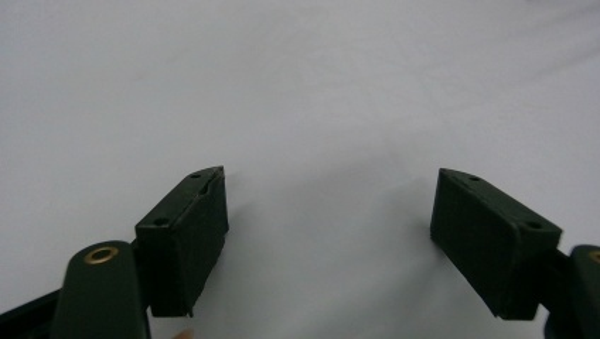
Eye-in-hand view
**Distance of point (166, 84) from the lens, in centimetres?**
Approximately 19.5 centimetres

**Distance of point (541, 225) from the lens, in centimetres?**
Approximately 7.8 centimetres

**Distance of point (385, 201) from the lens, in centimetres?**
Approximately 16.6 centimetres

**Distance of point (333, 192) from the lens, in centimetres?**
Approximately 16.5 centimetres

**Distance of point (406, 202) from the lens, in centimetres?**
Approximately 16.7 centimetres

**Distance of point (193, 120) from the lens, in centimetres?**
Approximately 18.3 centimetres

